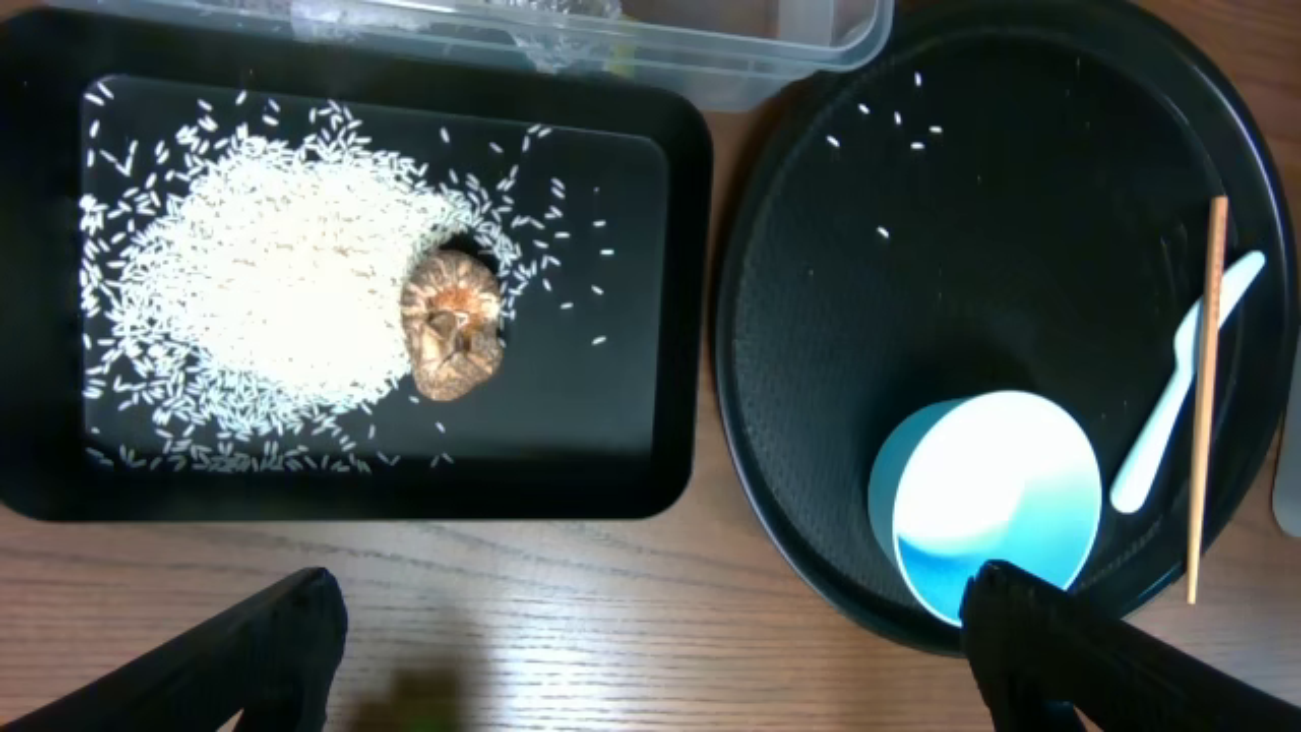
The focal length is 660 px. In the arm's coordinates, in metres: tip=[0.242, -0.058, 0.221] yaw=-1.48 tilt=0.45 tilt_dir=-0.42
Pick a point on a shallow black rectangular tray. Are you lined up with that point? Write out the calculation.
Shallow black rectangular tray: pixel (572, 436)
Where the gripper would land: (543, 404)
Error right in the image: about 0.014 m
Error up in the image: about -0.015 m
Image right, in the arm's axes = (cos(yaw), sin(yaw)) = (cos(-1.48), sin(-1.48)) = (0.091, -0.996)
Image up, in the arm's axes = (-sin(yaw), cos(yaw)) = (0.996, 0.091)
Move = error right * image right + error up * image up = 0.014 * (0.091, -0.996) + (-0.015) * (0.996, 0.091) = (-0.014, -0.015) m
Goal = tip + move = (0.242, -0.058) + (-0.014, -0.015) = (0.228, -0.073) m
Length of the move = sqrt((-0.014)^2 + (-0.015)^2) = 0.021 m
Lined up (within 0.02 m)? 0.021 >= 0.02, so no
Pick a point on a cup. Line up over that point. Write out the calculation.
Cup: pixel (986, 480)
Where the gripper would land: (543, 404)
Error right in the image: about 0.239 m
Error up in the image: about -0.045 m
Image right, in the arm's axes = (cos(yaw), sin(yaw)) = (cos(-1.48), sin(-1.48)) = (0.091, -0.996)
Image up, in the arm's axes = (-sin(yaw), cos(yaw)) = (0.996, 0.091)
Move = error right * image right + error up * image up = 0.239 * (0.091, -0.996) + (-0.045) * (0.996, 0.091) = (-0.023, -0.242) m
Goal = tip + move = (0.242, -0.058) + (-0.023, -0.242) = (0.219, -0.300) m
Length of the move = sqrt((-0.023)^2 + (-0.242)^2) = 0.243 m
Lined up to begin with (within 0.02 m)? 0.243 >= 0.02, so no
